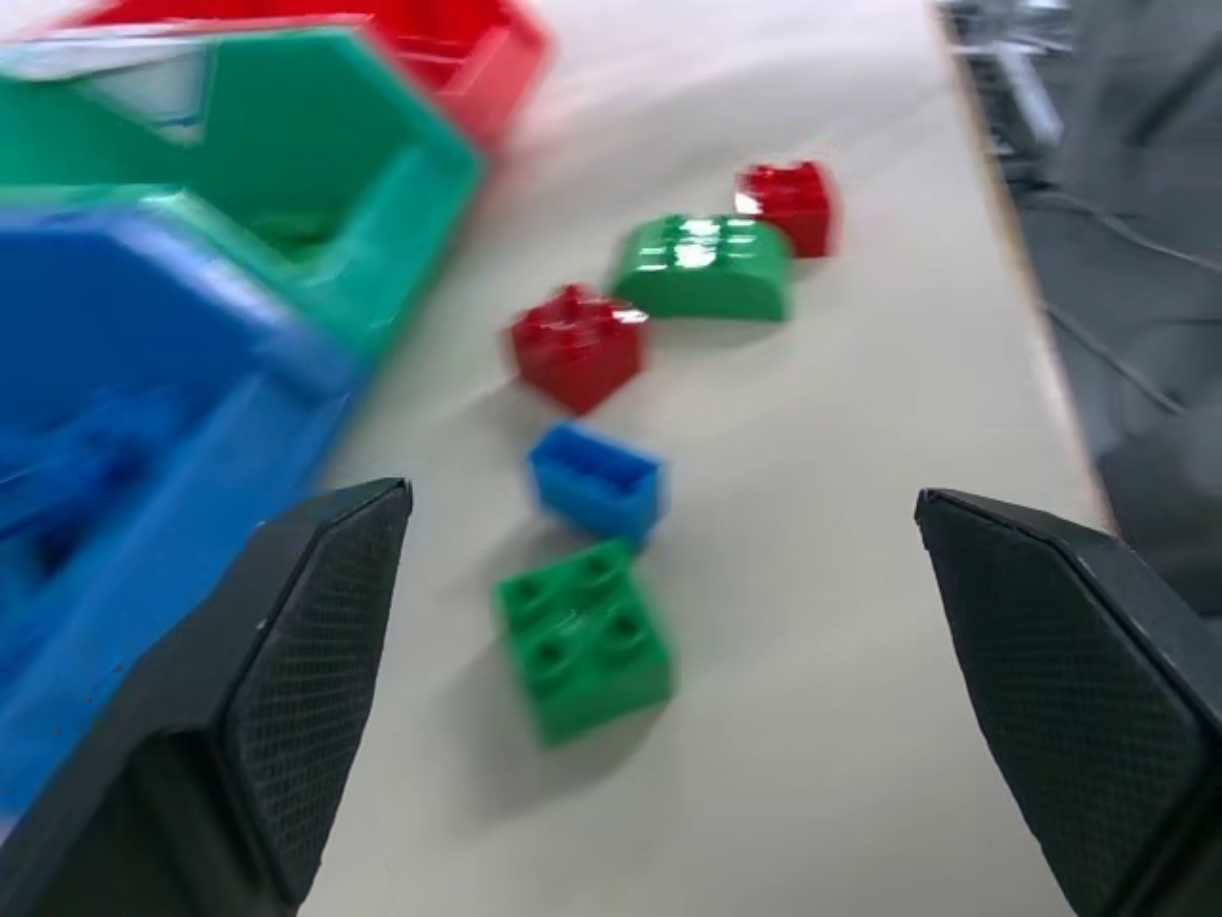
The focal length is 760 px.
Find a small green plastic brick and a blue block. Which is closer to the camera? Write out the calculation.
Small green plastic brick: at (587, 648), depth ~ 15.5 cm
Blue block: at (592, 478), depth ~ 18.9 cm
Compare the depths: 15.5 < 18.9
Closer: small green plastic brick
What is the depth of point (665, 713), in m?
0.164
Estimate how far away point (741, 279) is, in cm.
24.2
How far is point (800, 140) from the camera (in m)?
0.337
